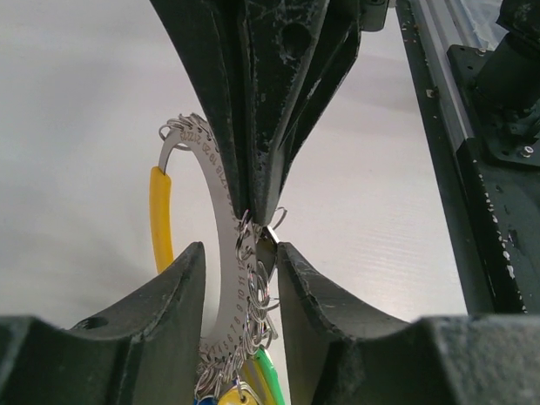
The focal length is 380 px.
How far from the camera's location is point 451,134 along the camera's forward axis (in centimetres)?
39.7

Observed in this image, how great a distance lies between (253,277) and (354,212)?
0.543ft

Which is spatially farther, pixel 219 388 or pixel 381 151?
pixel 381 151

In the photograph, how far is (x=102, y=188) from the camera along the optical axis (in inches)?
11.01

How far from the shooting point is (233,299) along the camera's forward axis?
171mm

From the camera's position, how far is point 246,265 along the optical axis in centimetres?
15.9

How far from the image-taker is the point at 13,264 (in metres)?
0.232

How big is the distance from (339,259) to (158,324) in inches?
8.58

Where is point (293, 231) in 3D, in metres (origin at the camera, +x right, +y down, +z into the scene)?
(0.017, 0.022, 0.283)

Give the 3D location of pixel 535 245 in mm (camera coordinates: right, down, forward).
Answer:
(209, 34, 308)

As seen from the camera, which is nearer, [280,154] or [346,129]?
[280,154]

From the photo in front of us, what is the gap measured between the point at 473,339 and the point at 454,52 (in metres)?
0.506

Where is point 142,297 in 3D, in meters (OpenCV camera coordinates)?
(-0.031, 0.023, 0.089)

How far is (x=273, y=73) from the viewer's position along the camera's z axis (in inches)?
3.94

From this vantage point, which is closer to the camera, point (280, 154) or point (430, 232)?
point (280, 154)

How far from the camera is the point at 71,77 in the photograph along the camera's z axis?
1.156ft

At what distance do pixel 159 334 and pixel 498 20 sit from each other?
0.421 meters

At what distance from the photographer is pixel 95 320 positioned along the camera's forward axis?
0.072 metres

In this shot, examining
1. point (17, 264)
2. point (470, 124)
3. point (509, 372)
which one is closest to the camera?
point (509, 372)

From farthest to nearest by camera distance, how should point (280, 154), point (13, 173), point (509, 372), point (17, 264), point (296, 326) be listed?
point (13, 173), point (17, 264), point (280, 154), point (296, 326), point (509, 372)

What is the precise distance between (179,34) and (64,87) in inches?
11.93

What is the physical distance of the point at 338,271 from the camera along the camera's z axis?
0.269 meters

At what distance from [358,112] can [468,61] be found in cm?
17.3
